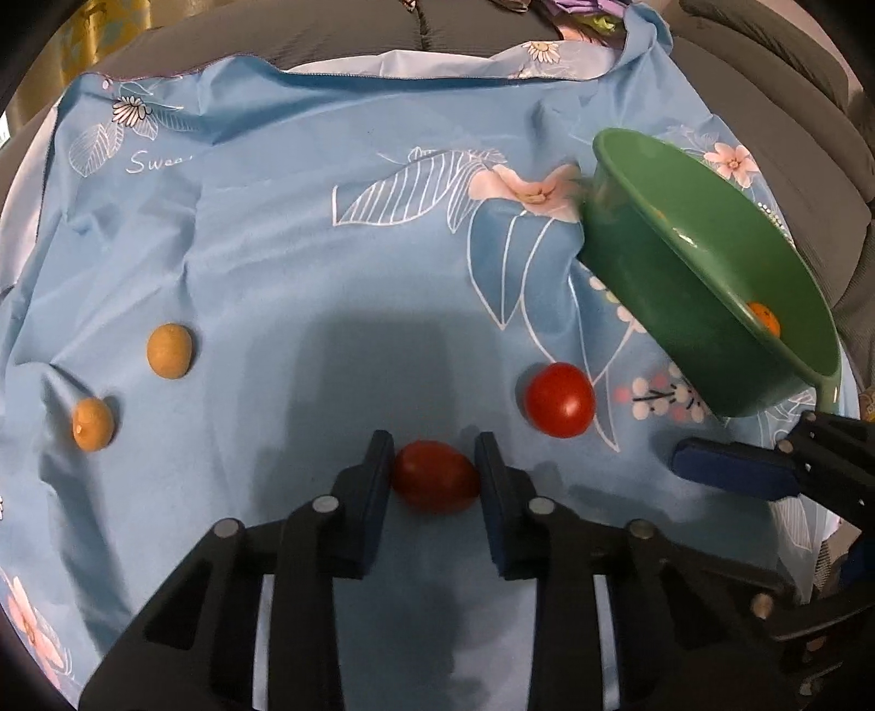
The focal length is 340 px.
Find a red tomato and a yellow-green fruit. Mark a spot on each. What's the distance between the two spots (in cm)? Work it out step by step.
Red tomato: at (560, 398), depth ≈ 12.0 cm
Yellow-green fruit: at (168, 349), depth ≈ 11.6 cm
Gap in the image plane ≈ 17.0 cm
Depth gap = 12.0 - 11.6 = 0.4 cm
Distance = √(gap in the image plane² + depth gap²) = √(17.0² + 0.4²) = 17.0 cm
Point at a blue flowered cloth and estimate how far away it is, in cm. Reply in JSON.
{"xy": [362, 250], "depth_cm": 16.4}
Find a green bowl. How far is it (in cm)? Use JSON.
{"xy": [682, 248], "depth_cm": 9.2}
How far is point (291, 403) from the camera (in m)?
0.130
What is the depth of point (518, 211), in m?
0.159
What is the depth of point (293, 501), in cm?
11.0
